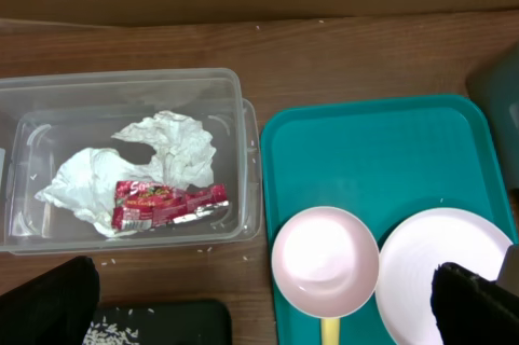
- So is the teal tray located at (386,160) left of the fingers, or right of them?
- right
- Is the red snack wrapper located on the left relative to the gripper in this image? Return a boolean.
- true
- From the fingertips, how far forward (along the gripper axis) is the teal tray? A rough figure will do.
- about 343 mm
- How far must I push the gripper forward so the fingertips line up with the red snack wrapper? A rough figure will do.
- about 280 mm
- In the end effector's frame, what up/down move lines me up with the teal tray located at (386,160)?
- down by 143 mm
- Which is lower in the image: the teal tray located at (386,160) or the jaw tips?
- the jaw tips
